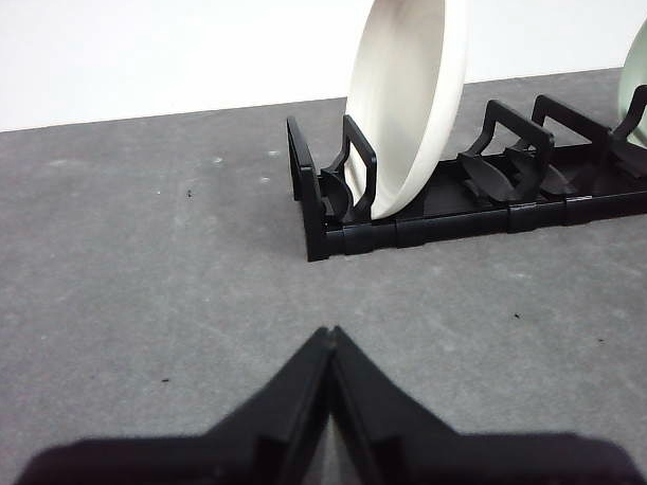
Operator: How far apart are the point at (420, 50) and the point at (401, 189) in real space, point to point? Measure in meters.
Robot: The Euclidean distance from the point at (420, 50) to the point at (401, 189) measures 0.13 meters.
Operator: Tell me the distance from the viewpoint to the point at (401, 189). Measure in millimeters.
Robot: The distance from the camera to the point at (401, 189) is 325 millimeters.
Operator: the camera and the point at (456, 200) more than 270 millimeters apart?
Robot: Yes.
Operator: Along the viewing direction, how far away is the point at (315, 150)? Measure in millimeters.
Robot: The range from the camera to the point at (315, 150) is 561 millimeters.
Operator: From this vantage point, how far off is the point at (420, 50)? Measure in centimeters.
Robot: The distance between the lens and the point at (420, 50) is 38 centimeters.
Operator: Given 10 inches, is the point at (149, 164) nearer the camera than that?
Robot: No.
